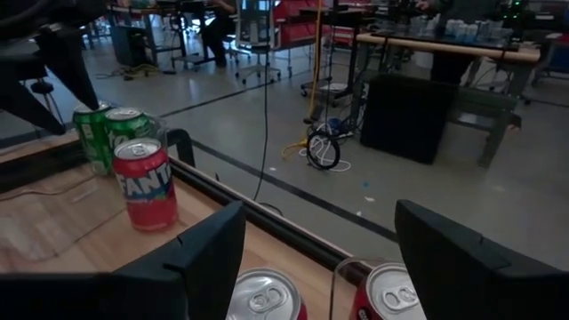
> How far must I push the gripper forward so the fingertips line up with the green can at <129, 125>? Report lengths in centimeters. A rough figure will do.
34 centimetres more.
> How far apart sideways are the gripper tips and the green can at <129, 125>, and in what direction? Report lengths in centimeters. A rough figure will do.
Probably 26 centimetres left.
> If the end effector should aim straight at the red silver-topped soda can at <265, 299>, what in-plane move is needed? Report lengths in centimeters. A rough figure will do.
3 centimetres left and 10 centimetres down.
> What is the forward (approach-axis) distance from the jaw tips to the red silver-topped soda can at <265, 299>? Report lengths in centimeters. A rough figure will do.
The red silver-topped soda can at <265, 299>: 6 centimetres.
